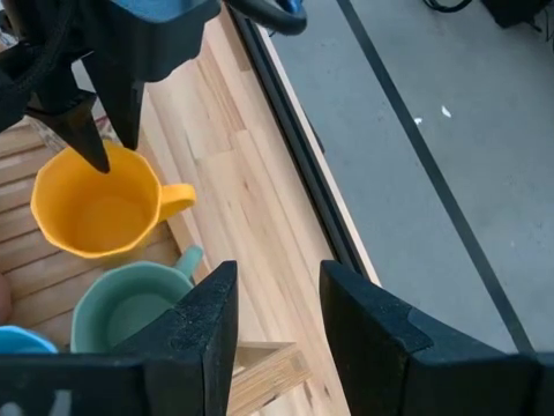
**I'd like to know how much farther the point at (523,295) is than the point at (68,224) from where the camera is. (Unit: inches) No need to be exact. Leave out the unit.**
49

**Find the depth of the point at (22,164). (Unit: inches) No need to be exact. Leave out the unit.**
14

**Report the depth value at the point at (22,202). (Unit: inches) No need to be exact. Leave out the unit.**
13

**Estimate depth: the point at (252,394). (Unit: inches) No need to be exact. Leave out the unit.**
7

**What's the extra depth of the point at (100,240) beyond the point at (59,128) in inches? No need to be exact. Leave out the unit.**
5

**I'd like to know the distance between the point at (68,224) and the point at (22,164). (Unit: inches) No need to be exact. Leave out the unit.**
4

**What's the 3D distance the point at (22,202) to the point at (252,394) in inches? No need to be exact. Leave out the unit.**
11

